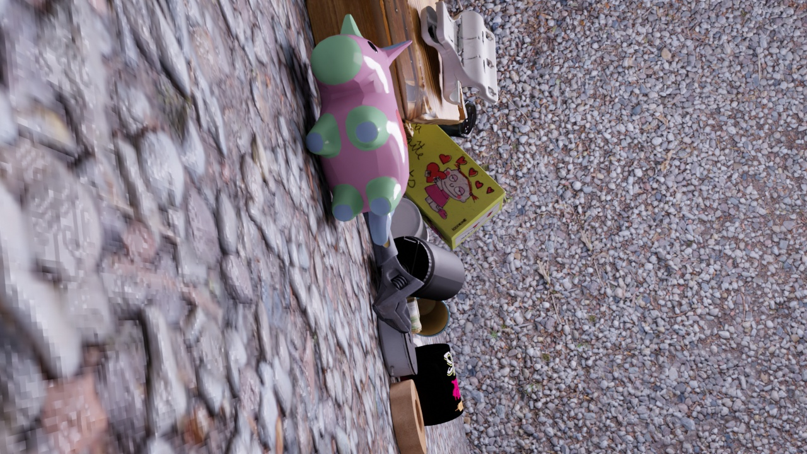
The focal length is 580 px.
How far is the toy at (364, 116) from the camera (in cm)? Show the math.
Edge pixels: (350, 14), (346, 221)
Physical size parallel to the image plane ≈ 21.9 cm
Apparent size = √((350 - 346)² + (221 - 14)²) = 207 px
Depth = focal length · physical size / apparent size = 580 · 21.9 / 207 = 61.4 cm
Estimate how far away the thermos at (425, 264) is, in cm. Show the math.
Edge pixels: (399, 262), (462, 263)
Physical size parallel to the image plane ≈ 9.6 cm
Apparent size = √((462 - 399)² + (263 - 262)²) = 63 px
Depth = focal length · physical size / apparent size = 580 · 9.6 / 63 = 88.4 cm
